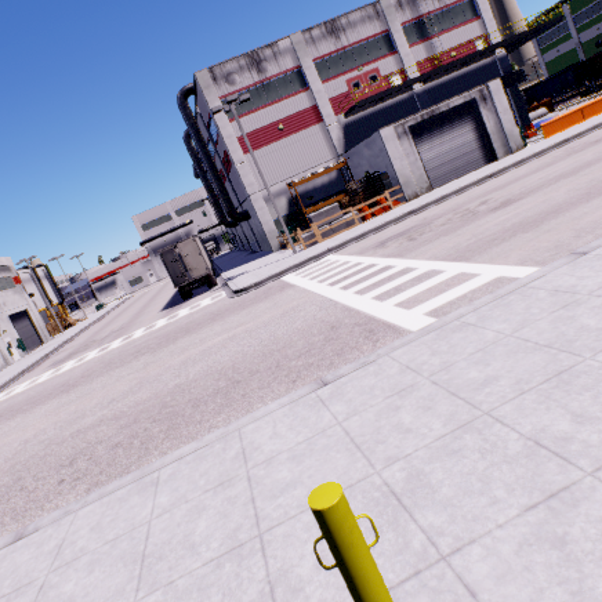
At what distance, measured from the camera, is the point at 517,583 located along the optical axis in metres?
3.08

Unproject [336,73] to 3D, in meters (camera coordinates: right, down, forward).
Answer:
(2.74, -18.30, 34.52)

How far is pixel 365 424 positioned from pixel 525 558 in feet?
8.17

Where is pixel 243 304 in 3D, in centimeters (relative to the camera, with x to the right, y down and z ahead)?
(-257, 9, 1929)

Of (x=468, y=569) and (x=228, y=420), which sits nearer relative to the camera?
(x=468, y=569)

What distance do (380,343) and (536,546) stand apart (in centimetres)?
543

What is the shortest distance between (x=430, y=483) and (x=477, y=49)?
4196 cm

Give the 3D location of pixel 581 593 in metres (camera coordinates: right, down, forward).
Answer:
(1.65, 1.71, 2.88)

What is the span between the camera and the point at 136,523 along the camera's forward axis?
18.1ft

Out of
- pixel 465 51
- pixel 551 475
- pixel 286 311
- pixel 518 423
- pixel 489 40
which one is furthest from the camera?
pixel 465 51

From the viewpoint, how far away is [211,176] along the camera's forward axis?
38.1 m

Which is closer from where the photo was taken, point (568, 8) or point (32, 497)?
point (32, 497)

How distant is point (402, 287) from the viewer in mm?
11555

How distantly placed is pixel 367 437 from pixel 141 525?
9.68 ft

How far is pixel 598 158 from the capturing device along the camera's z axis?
1727 cm

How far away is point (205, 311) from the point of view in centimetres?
2219

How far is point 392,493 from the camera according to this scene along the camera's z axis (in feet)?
14.0

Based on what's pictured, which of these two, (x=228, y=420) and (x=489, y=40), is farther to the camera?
(x=489, y=40)

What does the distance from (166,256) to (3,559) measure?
24.8 metres

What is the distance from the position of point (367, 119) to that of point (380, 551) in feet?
119

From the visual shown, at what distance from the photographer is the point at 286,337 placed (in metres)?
11.6

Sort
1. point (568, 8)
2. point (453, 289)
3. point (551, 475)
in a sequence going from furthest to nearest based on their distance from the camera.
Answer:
point (568, 8) > point (453, 289) > point (551, 475)

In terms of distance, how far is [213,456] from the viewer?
639cm
